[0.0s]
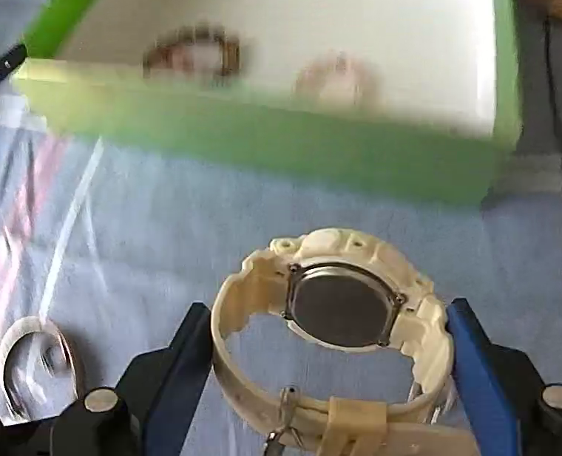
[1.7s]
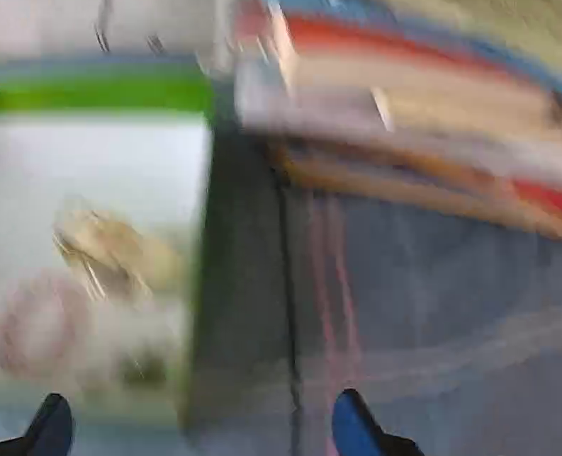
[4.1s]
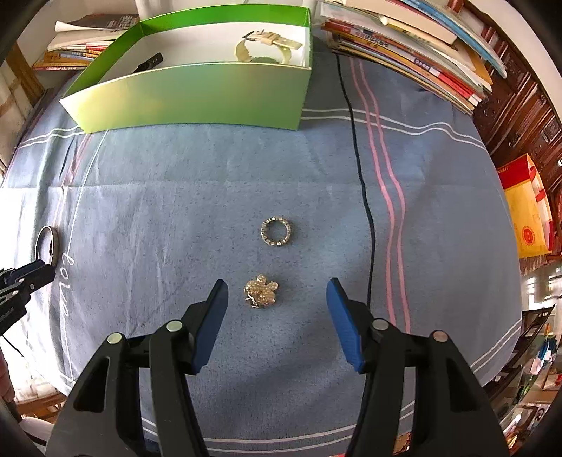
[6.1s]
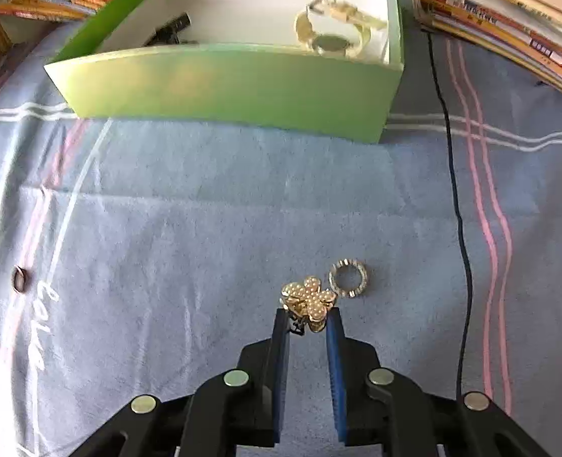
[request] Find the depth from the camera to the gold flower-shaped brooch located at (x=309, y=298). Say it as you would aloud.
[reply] Thirteen centimetres
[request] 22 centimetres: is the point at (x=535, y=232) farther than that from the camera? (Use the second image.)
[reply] Yes
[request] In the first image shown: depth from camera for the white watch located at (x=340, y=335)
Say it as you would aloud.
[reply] Thirteen centimetres
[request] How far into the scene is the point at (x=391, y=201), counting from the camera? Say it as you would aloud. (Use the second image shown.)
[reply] Thirty centimetres
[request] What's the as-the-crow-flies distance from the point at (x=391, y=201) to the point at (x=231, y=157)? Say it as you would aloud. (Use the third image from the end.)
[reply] Twelve centimetres
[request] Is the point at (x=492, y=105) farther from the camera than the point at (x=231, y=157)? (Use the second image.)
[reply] No
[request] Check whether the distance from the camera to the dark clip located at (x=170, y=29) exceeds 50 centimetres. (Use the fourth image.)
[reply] No
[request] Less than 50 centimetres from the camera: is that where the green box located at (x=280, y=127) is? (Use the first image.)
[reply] Yes
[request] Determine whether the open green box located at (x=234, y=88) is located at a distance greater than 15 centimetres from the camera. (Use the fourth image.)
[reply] Yes
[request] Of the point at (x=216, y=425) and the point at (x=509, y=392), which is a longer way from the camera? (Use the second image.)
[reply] The point at (x=509, y=392)
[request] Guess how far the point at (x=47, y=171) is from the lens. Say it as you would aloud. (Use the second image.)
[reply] Twenty-nine centimetres
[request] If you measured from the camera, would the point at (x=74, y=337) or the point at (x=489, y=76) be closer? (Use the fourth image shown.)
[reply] The point at (x=74, y=337)
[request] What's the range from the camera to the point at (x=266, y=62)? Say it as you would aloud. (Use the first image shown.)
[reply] Twenty-nine centimetres
